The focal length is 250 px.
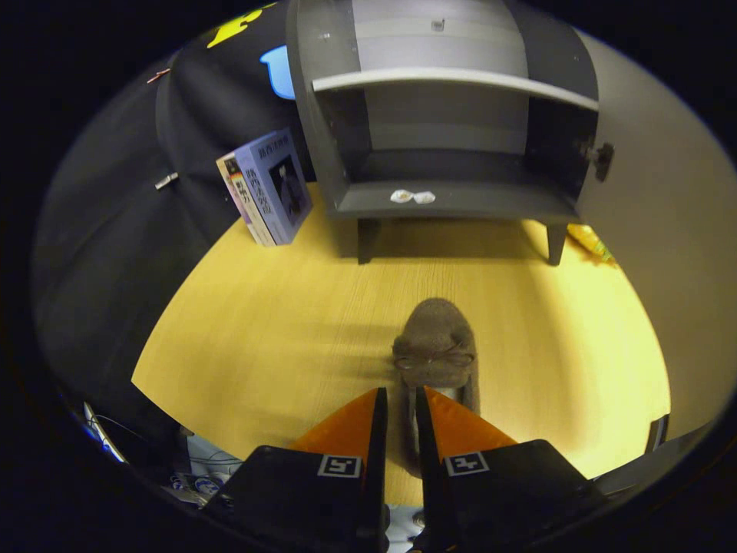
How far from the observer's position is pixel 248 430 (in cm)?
23.4

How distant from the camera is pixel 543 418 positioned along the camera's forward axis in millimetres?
177

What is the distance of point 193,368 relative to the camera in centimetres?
32.0

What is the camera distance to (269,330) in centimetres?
35.1

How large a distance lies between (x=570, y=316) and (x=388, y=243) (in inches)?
12.92

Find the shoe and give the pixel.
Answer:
[436, 346]

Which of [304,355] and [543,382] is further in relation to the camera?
[304,355]

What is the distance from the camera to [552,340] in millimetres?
244

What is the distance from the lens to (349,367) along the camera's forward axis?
28.4 centimetres

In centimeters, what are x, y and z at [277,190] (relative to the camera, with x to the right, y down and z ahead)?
(-17.4, -18.3, 42.6)

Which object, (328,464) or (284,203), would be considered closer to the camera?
(328,464)

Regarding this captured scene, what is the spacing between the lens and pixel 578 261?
1.063 ft

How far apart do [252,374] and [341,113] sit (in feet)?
1.416

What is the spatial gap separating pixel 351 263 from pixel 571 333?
1.181ft

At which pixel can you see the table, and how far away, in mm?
(272, 330), 350 mm

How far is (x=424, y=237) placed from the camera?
1.436 feet

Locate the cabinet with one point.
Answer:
(440, 114)

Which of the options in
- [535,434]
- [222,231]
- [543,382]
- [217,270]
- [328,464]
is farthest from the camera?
[222,231]

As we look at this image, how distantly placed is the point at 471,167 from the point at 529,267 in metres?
0.216

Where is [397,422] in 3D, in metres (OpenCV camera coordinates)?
(0.025, 0.175, 0.220)
